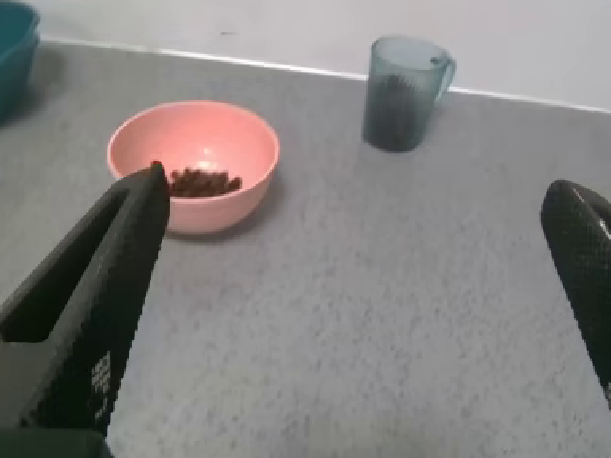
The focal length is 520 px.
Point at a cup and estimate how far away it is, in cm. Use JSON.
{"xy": [412, 70], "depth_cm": 52.9}
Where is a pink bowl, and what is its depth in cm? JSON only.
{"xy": [207, 135], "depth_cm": 51.8}
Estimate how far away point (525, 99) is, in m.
0.731
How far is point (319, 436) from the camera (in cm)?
34.6
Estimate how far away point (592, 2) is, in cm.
64.3
